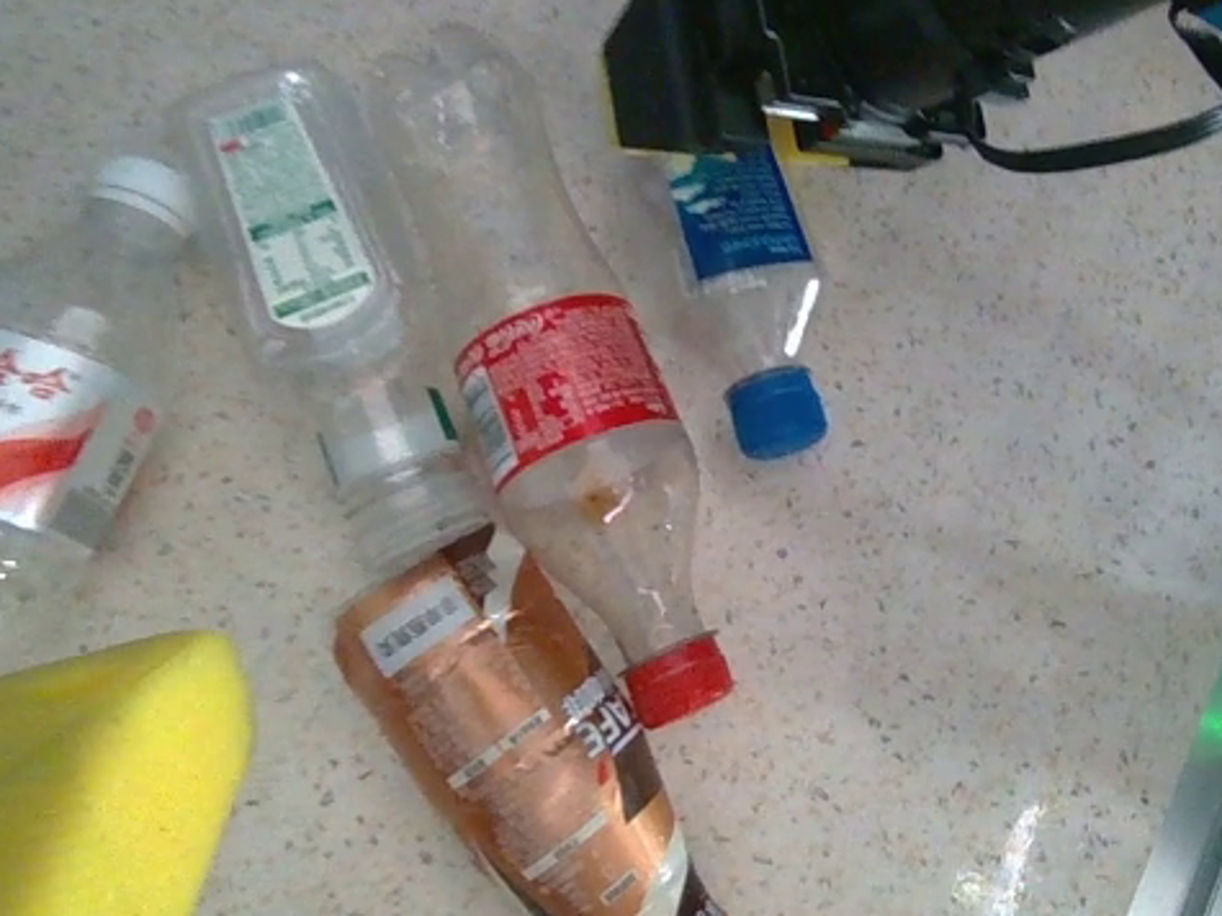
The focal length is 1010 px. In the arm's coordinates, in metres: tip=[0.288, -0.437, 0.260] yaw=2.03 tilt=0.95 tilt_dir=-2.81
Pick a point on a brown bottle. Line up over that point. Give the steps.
Brown bottle: pixel (520, 765)
Going straight down, the gripper lands at: (613, 776)
Error right in the image ≈ -0.024 m
Error up in the image ≈ 0.002 m
Image right, in the arm's axes = (cos(yaw), sin(yaw)) = (cos(2.03), sin(2.03)) = (-0.443, 0.896)
Image up, in the arm's axes = (-sin(yaw), cos(yaw)) = (-0.896, -0.443)
Move = error right * image right + error up * image up = -0.024 * (-0.443, 0.896) + 0.002 * (-0.896, -0.443) = (0.009, -0.022) m
Goal = tip + move = (0.288, -0.437) + (0.009, -0.022) = (0.297, -0.459) m
Distance to move = sqrt(0.009^2 + (-0.022)^2) = 0.024 m
Lined up already (within 0.02 m)? 0.024 >= 0.02, so no
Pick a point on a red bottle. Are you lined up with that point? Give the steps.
Red bottle: pixel (567, 392)
Going straight down, the gripper lands at: (613, 776)
Error right in the image ≈ -0.019 m
Error up in the image ≈ 0.103 m
Image right, in the arm's axes = (cos(yaw), sin(yaw)) = (cos(2.03), sin(2.03)) = (-0.443, 0.896)
Image up, in the arm's axes = (-sin(yaw), cos(yaw)) = (-0.896, -0.443)
Move = error right * image right + error up * image up = -0.019 * (-0.443, 0.896) + 0.103 * (-0.896, -0.443) = (-0.084, -0.063) m
Goal = tip + move = (0.288, -0.437) + (-0.084, -0.063) = (0.204, -0.500) m
Distance to move = sqrt((-0.084)^2 + (-0.063)^2) = 0.105 m
Lined up (within 0.02 m)? 0.105 >= 0.02, so no
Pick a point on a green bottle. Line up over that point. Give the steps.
Green bottle: pixel (289, 238)
Going straight down, the gripper lands at: (613, 776)
Error right in the image ≈ -0.107 m
Error up in the image ≈ 0.147 m
Image right, in the arm's axes = (cos(yaw), sin(yaw)) = (cos(2.03), sin(2.03)) = (-0.443, 0.896)
Image up, in the arm's axes = (-sin(yaw), cos(yaw)) = (-0.896, -0.443)
Move = error right * image right + error up * image up = -0.107 * (-0.443, 0.896) + 0.147 * (-0.896, -0.443) = (-0.084, -0.161) m
Goal = tip + move = (0.288, -0.437) + (-0.084, -0.161) = (0.204, -0.598) m
Distance to move = sqrt((-0.084)^2 + (-0.161)^2) = 0.182 m
Lined up already (within 0.02 m)? 0.182 >= 0.02, so no
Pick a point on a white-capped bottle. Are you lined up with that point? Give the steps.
White-capped bottle: pixel (6, 443)
Going straight down, the gripper lands at: (613, 776)
Error right in the image ≈ -0.169 m
Error up in the image ≈ 0.078 m
Image right, in the arm's axes = (cos(yaw), sin(yaw)) = (cos(2.03), sin(2.03)) = (-0.443, 0.896)
Image up, in the arm's axes = (-sin(yaw), cos(yaw)) = (-0.896, -0.443)
Move = error right * image right + error up * image up = -0.169 * (-0.443, 0.896) + 0.078 * (-0.896, -0.443) = (0.005, -0.186) m
Goal = tip + move = (0.288, -0.437) + (0.005, -0.186) = (0.293, -0.623) m
Distance to move = sqrt(0.005^2 + (-0.186)^2) = 0.186 m
Lined up (within 0.02 m)? 0.186 >= 0.02, so no
